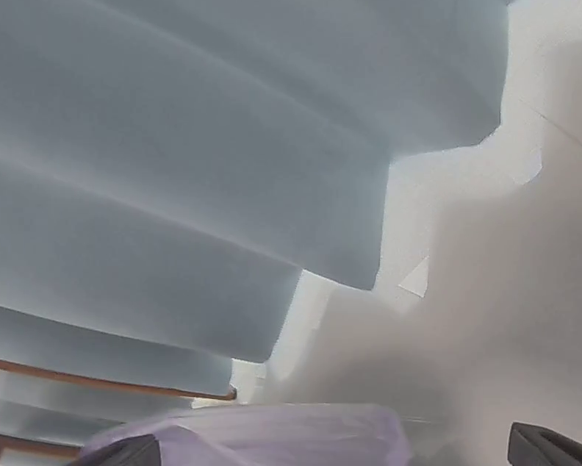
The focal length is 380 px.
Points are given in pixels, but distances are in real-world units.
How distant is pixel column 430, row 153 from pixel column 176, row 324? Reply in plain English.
Around 34 cm, point to point.
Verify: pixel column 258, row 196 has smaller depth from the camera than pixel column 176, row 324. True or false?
true
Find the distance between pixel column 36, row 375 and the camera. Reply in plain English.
Estimated at 47 cm.
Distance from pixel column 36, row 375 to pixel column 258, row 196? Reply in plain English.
About 43 cm, straight-line.
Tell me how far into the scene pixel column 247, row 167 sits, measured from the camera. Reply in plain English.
I'd estimate 31 cm.
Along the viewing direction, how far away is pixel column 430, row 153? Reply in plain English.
About 35 cm.
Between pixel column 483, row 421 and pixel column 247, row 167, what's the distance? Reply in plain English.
27 cm or so.
